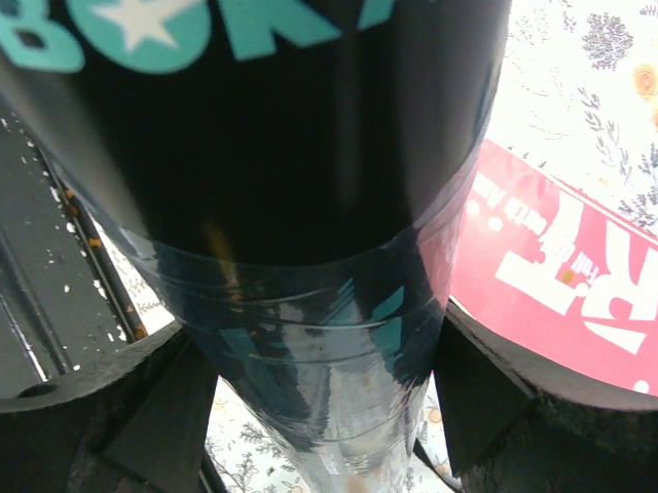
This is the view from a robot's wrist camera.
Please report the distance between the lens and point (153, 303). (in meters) 0.325 m
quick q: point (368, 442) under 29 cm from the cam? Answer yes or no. yes
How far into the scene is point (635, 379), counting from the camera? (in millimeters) 414 mm
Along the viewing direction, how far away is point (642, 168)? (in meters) 0.439 m
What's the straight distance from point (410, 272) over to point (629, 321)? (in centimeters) 43.3 cm
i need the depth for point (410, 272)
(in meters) 0.073 m
